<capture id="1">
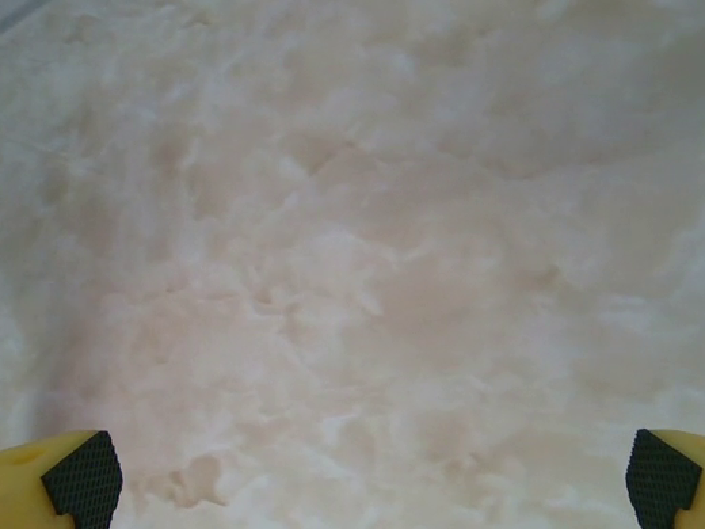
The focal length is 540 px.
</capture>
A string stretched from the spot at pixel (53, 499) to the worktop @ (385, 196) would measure 21.7 cm.
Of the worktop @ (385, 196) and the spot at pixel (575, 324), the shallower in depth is the spot at pixel (575, 324).
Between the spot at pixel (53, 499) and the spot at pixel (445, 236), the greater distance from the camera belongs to the spot at pixel (445, 236).
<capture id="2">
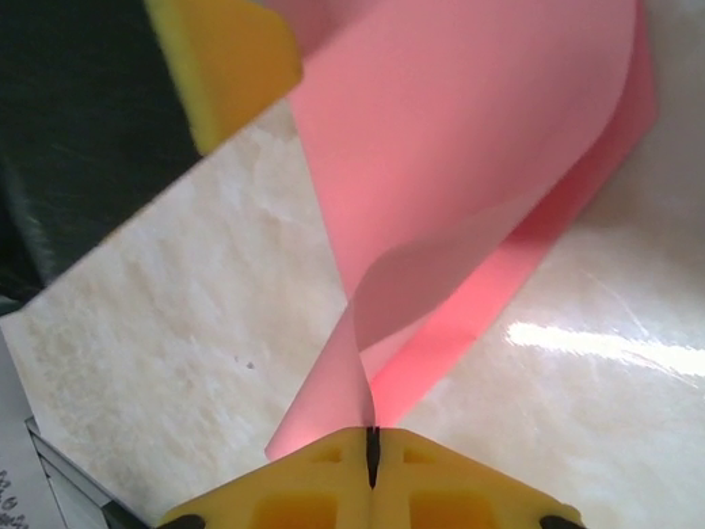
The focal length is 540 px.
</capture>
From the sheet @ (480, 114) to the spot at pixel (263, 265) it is 10.6 cm.
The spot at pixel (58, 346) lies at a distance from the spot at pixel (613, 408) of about 41.9 cm.
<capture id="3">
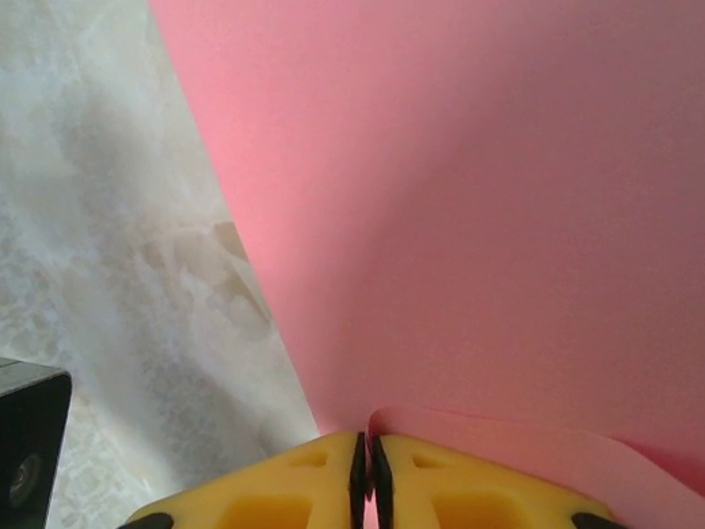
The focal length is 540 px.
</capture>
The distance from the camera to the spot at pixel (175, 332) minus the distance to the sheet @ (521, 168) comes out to 7.9 cm.
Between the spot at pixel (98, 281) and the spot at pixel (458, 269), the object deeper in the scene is the spot at pixel (98, 281).
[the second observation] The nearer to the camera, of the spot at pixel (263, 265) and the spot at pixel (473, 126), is the spot at pixel (473, 126).
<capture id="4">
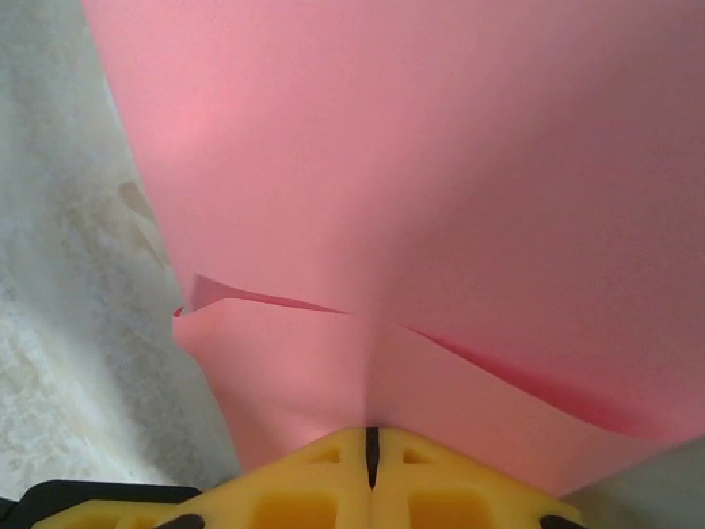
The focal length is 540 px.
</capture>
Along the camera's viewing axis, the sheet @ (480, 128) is 6.0 cm out.
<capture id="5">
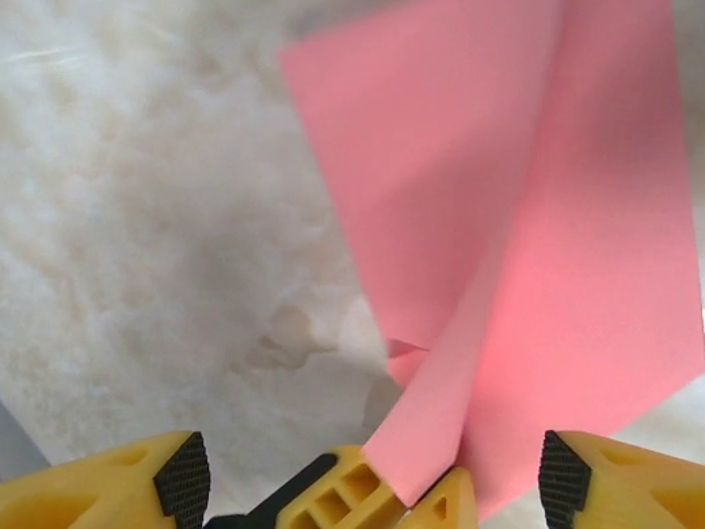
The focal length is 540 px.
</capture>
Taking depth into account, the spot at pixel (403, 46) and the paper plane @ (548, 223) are 5.9 cm apart.
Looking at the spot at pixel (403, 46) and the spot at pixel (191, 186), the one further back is the spot at pixel (191, 186).
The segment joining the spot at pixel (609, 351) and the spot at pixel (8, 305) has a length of 43.5 cm.
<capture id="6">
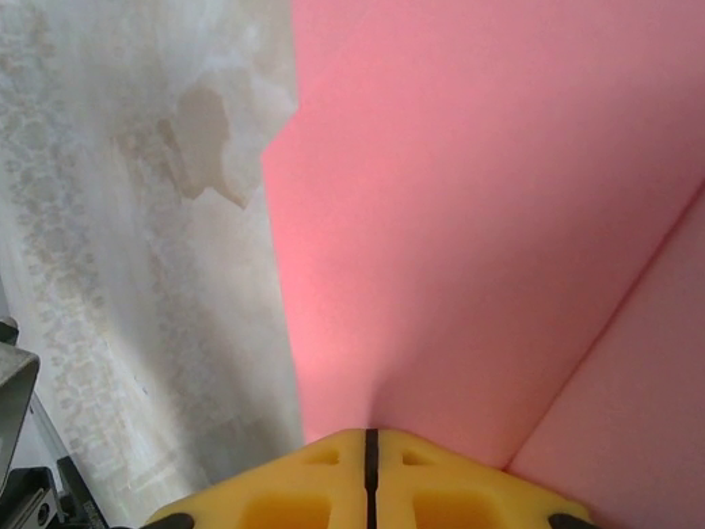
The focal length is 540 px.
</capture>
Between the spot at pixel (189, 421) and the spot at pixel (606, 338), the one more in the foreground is the spot at pixel (606, 338).
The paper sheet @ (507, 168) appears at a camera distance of 6.7 cm.
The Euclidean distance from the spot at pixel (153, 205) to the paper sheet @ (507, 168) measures 12.1 cm.
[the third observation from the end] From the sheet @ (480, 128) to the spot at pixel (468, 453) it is 4.8 cm.
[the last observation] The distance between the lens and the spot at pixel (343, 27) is 7.9 cm.
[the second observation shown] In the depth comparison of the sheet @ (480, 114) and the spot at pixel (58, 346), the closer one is the sheet @ (480, 114).
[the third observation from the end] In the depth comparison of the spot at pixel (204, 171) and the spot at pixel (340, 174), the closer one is the spot at pixel (340, 174).
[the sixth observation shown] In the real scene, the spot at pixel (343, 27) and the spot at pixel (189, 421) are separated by 14.7 cm, point to point.
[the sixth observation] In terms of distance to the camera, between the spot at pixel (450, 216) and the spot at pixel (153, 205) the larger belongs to the spot at pixel (153, 205).
